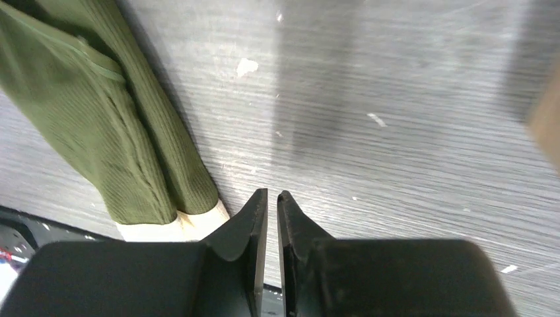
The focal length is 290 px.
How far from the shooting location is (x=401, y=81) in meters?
0.118

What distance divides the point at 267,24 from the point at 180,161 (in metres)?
0.089

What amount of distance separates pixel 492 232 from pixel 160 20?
0.199 m

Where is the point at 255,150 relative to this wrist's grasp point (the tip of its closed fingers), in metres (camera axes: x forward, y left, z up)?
(0.012, 0.009, 0.025)

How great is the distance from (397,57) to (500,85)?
0.132ft

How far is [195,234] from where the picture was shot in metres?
0.197

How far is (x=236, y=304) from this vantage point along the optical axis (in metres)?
0.061

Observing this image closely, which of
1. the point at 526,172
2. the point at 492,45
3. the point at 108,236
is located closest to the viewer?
the point at 492,45

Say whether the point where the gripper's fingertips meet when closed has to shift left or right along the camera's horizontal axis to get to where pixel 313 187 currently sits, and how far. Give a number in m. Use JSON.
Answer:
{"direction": "right", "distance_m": 0.024}

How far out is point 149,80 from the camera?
142 millimetres

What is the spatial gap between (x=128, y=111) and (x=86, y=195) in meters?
0.141

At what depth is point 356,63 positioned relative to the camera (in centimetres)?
11.9

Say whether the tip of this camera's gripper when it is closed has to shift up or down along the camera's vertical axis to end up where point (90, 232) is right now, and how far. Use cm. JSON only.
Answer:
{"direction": "down", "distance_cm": 5.3}

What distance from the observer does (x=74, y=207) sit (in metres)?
0.262

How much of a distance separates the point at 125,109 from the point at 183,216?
0.077m

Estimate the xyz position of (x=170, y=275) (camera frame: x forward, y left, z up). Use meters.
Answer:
(0.033, 0.012, -0.013)

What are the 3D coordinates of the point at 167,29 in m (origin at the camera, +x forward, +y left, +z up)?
(0.133, 0.051, 0.062)

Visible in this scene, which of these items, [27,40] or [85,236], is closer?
[27,40]

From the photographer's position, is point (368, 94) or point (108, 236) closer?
point (368, 94)

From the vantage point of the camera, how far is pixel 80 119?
15.5 centimetres

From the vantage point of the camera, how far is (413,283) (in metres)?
0.032

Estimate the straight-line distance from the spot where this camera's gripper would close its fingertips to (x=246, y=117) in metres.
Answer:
0.043

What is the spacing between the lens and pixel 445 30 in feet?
0.339

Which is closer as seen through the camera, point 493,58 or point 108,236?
point 493,58

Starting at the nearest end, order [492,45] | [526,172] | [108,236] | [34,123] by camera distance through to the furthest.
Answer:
[492,45], [526,172], [34,123], [108,236]

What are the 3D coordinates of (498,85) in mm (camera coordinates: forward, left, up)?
(109, -86, 30)

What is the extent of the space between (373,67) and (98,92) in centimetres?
13.3
